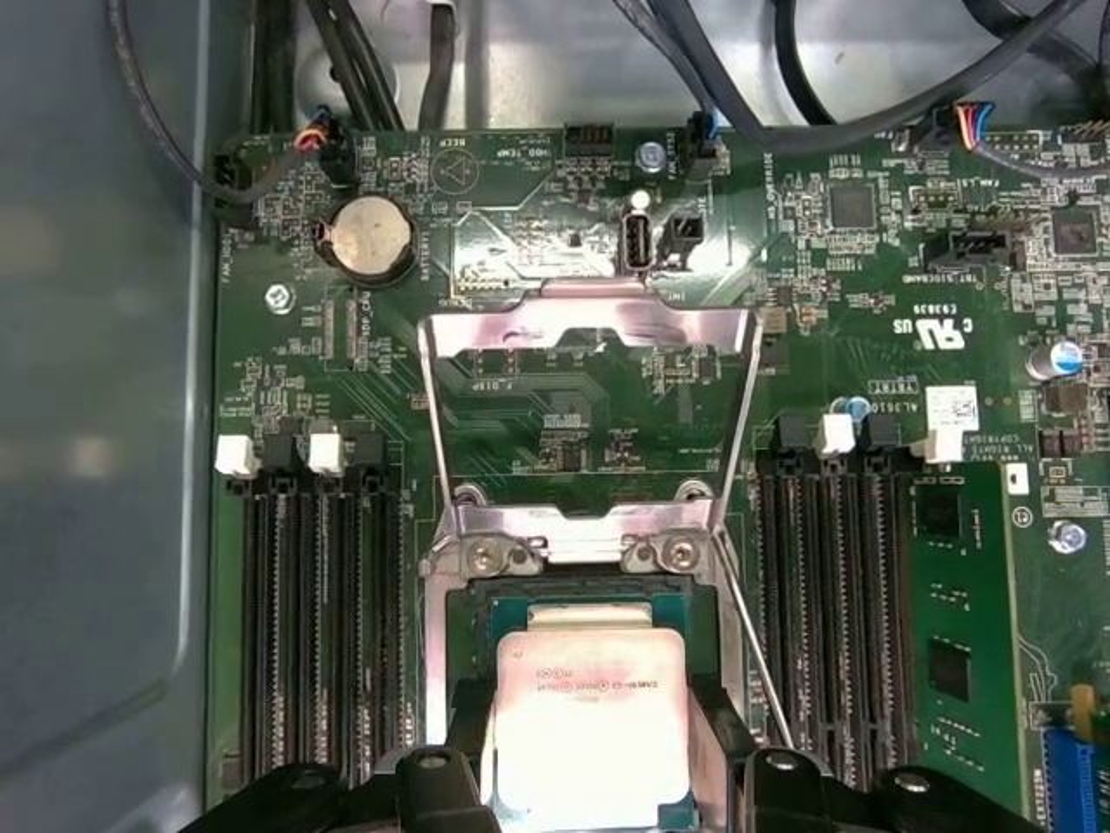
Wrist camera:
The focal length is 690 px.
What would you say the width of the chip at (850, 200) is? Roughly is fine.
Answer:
Approximately 12 mm
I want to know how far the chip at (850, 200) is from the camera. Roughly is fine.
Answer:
Approximately 176 mm
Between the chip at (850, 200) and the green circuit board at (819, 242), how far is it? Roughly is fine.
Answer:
Approximately 14 mm
